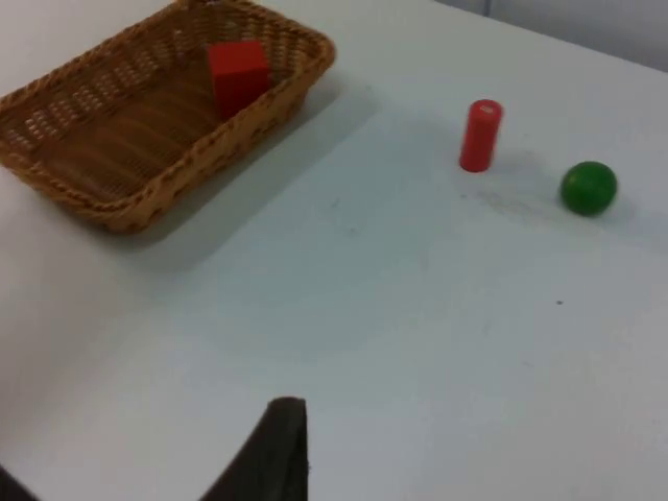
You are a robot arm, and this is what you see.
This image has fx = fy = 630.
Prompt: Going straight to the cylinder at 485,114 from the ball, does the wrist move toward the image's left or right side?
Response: left

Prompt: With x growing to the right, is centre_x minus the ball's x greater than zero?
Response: no

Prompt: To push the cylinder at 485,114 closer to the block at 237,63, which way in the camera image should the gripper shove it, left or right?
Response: left

